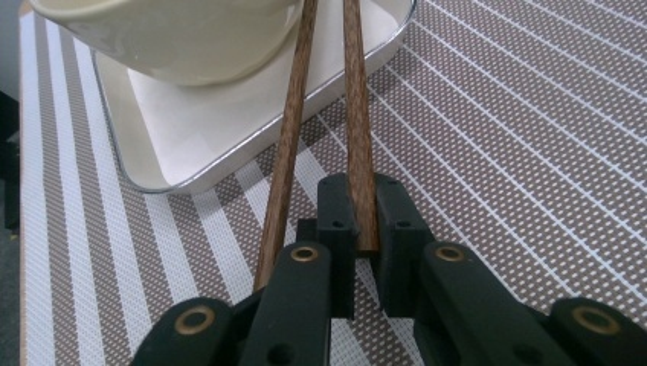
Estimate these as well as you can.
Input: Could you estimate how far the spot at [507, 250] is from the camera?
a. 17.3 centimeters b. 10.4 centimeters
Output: b. 10.4 centimeters
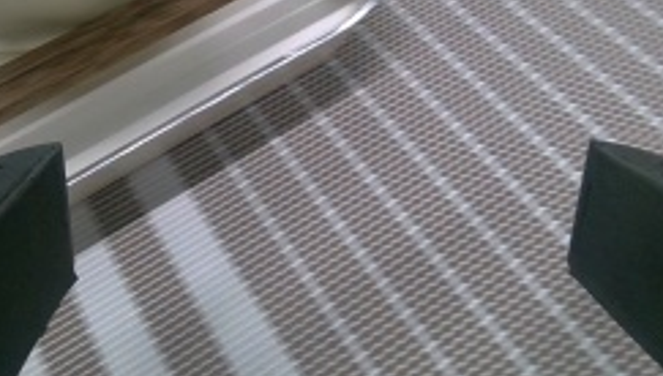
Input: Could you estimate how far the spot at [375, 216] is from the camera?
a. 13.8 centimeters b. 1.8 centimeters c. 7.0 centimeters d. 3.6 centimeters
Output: a. 13.8 centimeters
